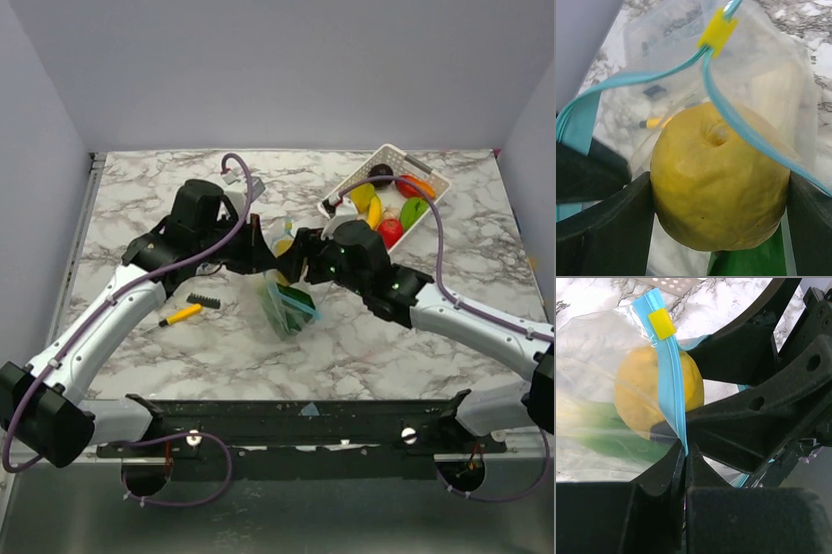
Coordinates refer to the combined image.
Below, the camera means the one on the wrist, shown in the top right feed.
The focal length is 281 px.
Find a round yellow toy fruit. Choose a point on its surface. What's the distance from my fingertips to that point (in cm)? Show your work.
Where the fingertips would meet: pixel (723, 179), depth ≈ 14.9 cm
Round yellow toy fruit: pixel (717, 178), depth ≈ 10.9 cm
Ahead = object depth − fingertip depth = 10.9 − 14.9 = -4.0 cm
Right of the fingertips ≈ -0.1 cm
Down from the fingertips ≈ -0.6 cm
Total distance = √(ahead² + right² + down²) = √((-4.0)² + (-0.1)² + (-0.6)²) = 4.0 cm
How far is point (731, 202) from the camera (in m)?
0.112
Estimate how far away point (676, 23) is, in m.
0.423
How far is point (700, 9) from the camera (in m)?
0.402
